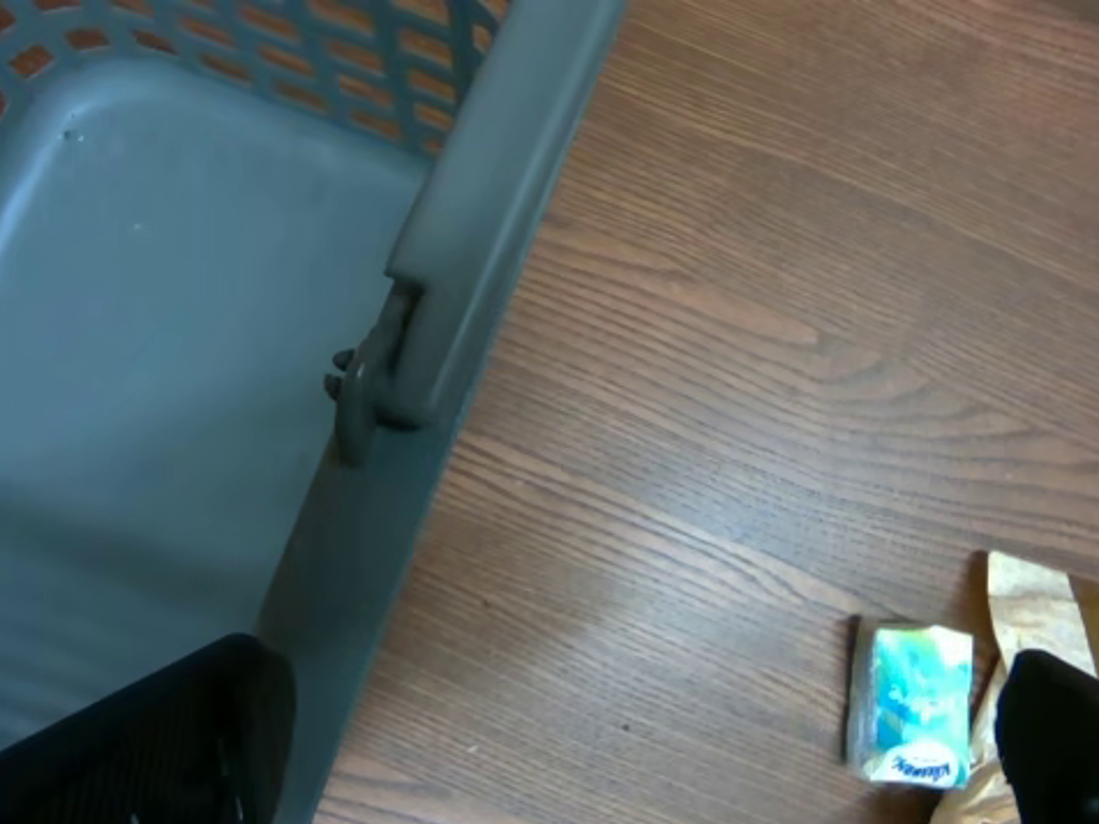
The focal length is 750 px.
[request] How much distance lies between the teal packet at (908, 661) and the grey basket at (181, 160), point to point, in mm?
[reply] 416 millimetres.
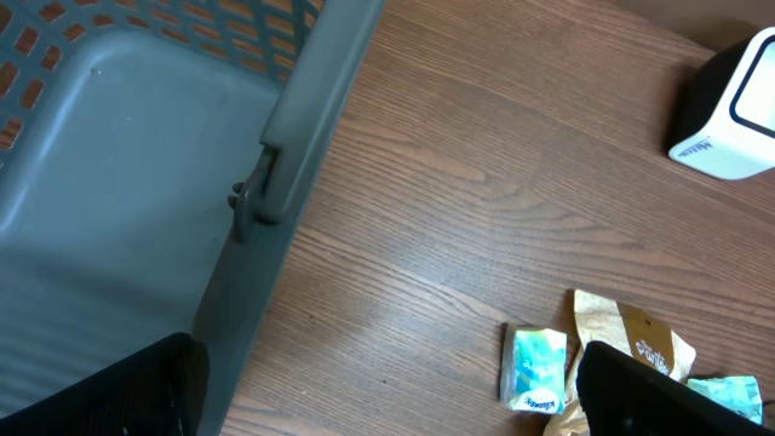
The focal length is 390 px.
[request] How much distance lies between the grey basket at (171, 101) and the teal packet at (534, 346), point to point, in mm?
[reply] 394 millimetres.
